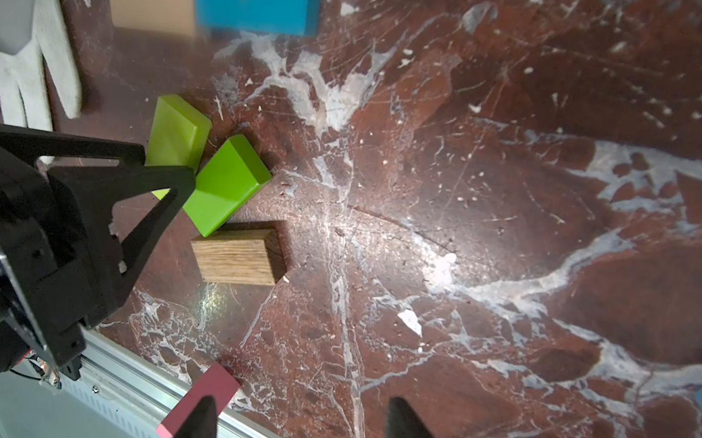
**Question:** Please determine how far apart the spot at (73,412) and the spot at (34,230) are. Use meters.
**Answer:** Approximately 0.496 meters.

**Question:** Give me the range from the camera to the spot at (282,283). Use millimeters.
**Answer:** Approximately 219 millimeters.

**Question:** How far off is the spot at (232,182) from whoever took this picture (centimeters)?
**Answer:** Approximately 18.5 centimeters.

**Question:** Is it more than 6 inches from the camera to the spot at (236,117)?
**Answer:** Yes.

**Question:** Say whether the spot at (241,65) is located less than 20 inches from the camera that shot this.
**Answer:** Yes.

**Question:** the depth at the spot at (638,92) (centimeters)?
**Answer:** Approximately 13.5 centimeters.

